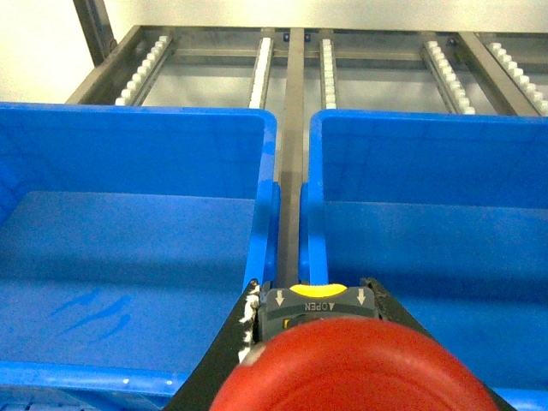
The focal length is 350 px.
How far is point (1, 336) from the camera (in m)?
0.41
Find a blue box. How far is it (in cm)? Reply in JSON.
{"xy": [139, 213], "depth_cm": 52.6}
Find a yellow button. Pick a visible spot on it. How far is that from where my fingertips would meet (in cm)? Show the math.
Where the fingertips would meet: at (312, 291), depth ~ 10.0 cm
Yellow button: at (314, 291), depth ~ 9.2 cm
Ahead = object depth - fingertip depth = 9.2 - 10.0 = -0.8 cm
Right of the fingertips ~ 0.0 cm
Down from the fingertips ~ -0.2 cm
Straight-line distance = sqrt(ahead**2 + right**2 + down**2) = sqrt((-0.8)**2 + 0.0**2 + (-0.2)**2) = 0.8 cm
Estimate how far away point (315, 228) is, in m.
0.32
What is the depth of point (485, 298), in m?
0.45
